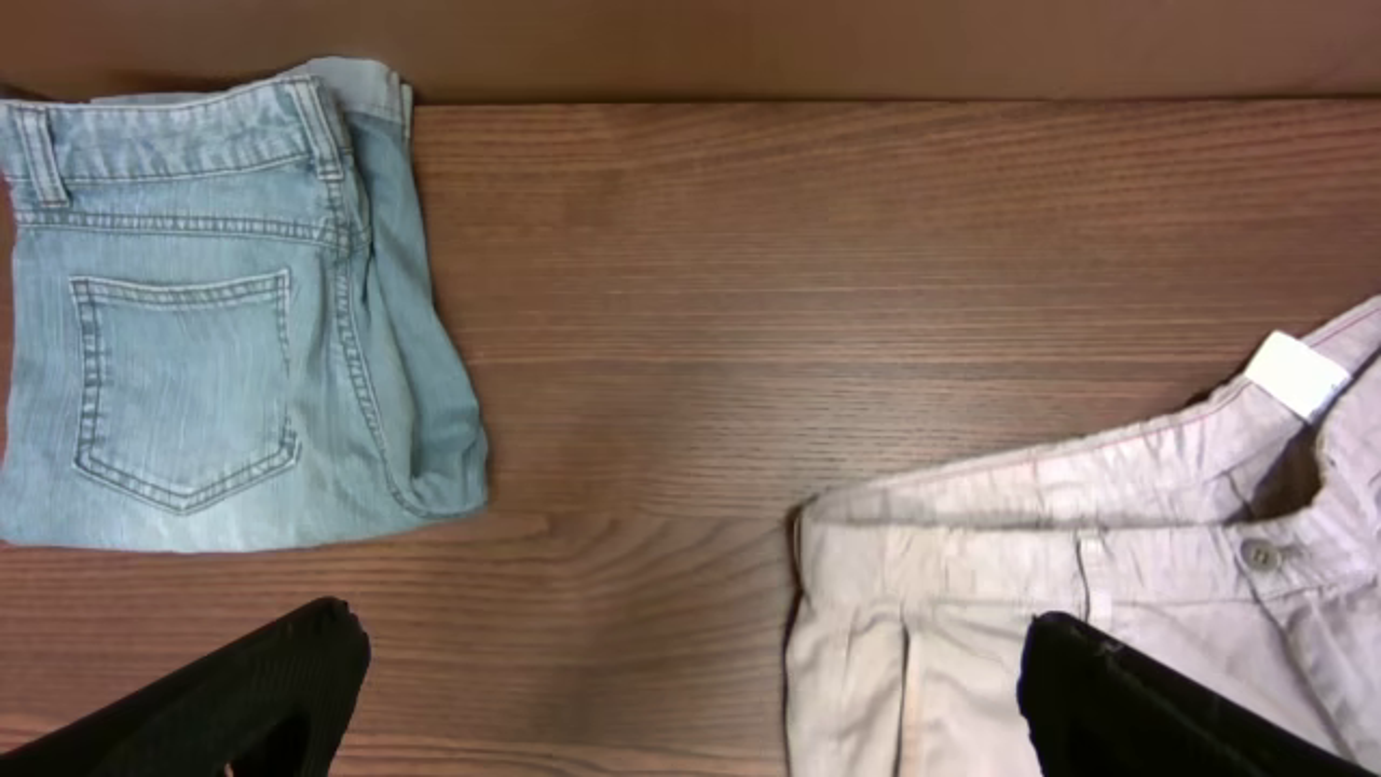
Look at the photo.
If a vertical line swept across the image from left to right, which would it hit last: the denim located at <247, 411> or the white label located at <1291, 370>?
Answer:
the white label
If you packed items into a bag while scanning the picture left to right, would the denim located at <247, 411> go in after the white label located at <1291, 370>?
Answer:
no
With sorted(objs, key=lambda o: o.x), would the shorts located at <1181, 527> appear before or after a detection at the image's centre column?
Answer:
after
